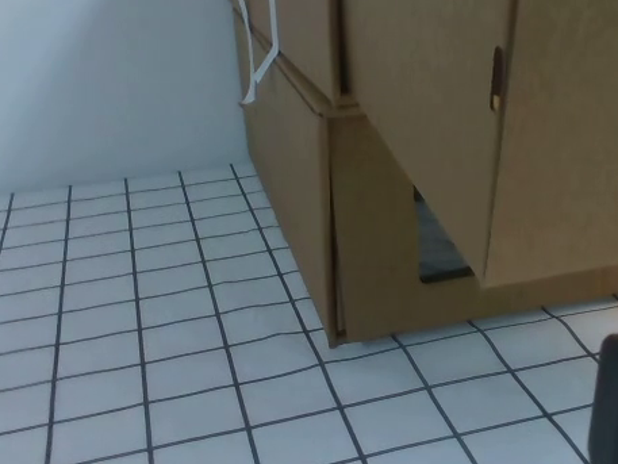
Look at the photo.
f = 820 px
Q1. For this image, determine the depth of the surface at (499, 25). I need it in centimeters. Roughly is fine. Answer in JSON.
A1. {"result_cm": 22}

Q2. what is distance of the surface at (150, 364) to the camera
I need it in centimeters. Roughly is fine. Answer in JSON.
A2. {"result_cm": 48}

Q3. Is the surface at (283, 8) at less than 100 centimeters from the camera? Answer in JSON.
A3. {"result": true}

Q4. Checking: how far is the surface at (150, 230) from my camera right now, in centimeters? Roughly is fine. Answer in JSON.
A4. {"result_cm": 66}

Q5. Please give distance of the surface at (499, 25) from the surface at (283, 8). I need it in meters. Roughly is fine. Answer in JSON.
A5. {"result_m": 0.28}

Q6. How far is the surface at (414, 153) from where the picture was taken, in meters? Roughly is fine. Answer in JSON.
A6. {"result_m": 0.31}

